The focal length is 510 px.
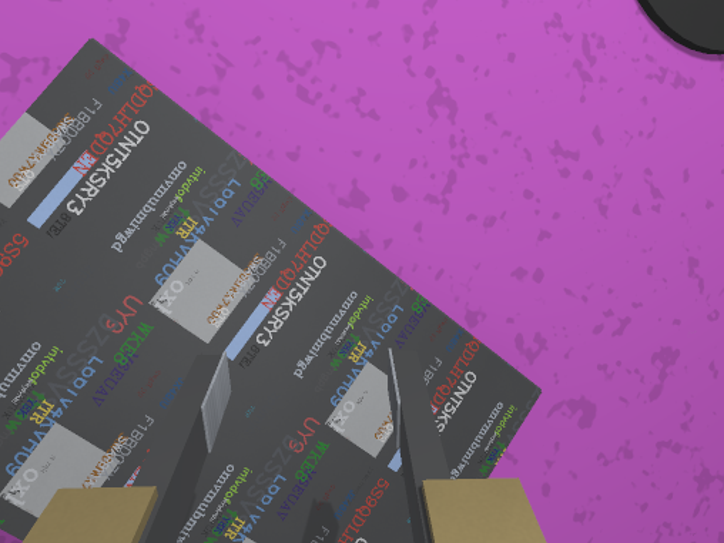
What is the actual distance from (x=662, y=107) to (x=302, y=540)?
0.235 meters

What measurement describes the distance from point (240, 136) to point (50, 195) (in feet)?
0.211

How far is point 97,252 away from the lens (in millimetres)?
160

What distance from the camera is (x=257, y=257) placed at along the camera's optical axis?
173mm

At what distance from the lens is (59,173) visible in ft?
0.518

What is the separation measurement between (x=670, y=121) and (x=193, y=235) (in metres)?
0.213

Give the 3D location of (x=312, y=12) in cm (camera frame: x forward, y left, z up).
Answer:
(19.3, 1.8, 9.6)

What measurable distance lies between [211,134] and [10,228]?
0.067 m

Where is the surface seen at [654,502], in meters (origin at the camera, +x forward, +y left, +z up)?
(0.229, -0.131, -0.104)

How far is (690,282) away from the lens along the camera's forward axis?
0.236m

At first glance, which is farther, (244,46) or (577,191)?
(577,191)

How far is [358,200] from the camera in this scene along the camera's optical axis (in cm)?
19.5

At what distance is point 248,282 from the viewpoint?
0.565 feet

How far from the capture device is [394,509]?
184mm

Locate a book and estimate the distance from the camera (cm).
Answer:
(113, 322), 16.1 cm

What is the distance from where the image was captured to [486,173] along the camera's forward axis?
0.210m
